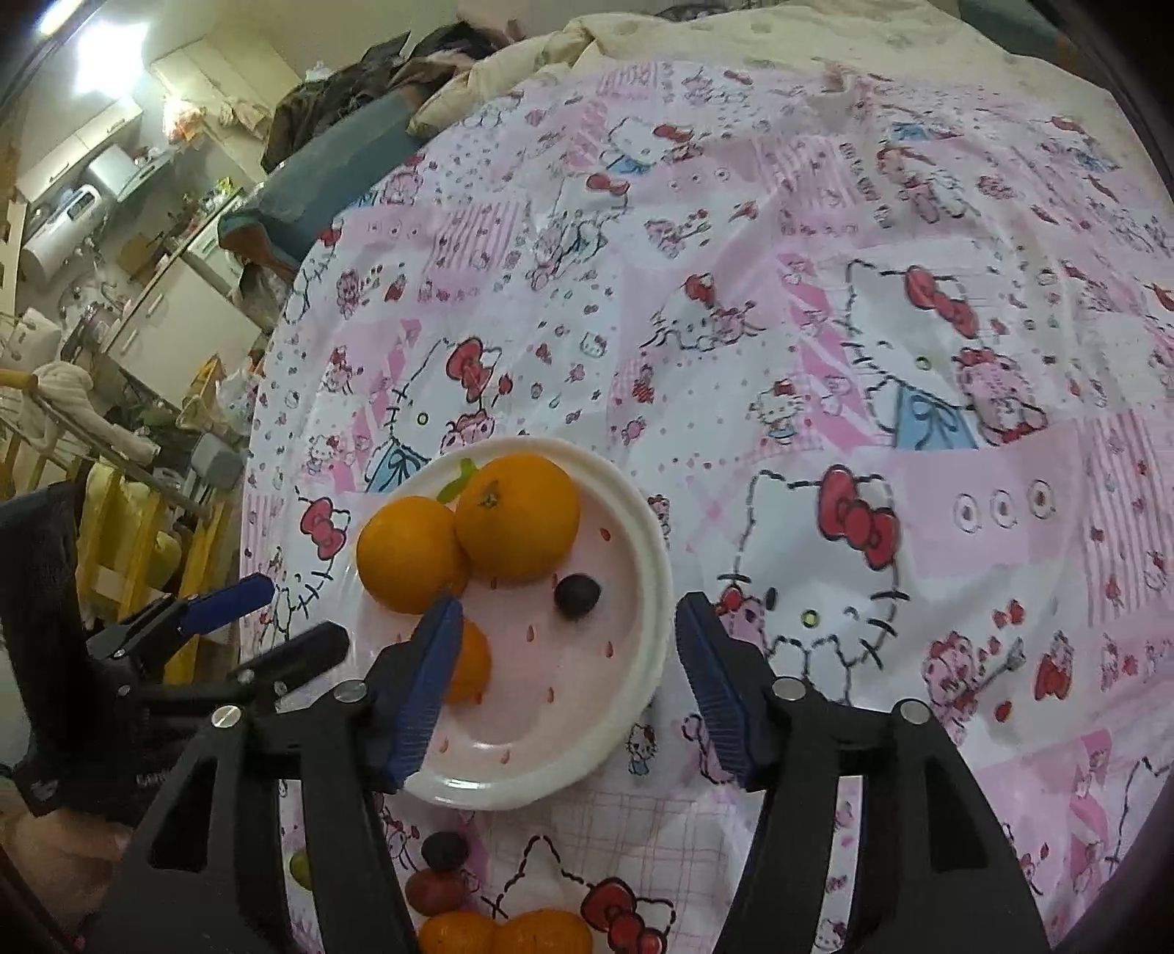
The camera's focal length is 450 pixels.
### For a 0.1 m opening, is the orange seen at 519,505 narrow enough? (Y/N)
Y

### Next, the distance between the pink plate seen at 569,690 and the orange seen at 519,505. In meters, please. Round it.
about 0.09 m

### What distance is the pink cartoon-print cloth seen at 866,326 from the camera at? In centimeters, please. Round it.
about 20 cm

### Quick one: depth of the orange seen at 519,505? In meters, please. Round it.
about 0.20 m

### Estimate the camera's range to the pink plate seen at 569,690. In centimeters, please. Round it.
about 20 cm

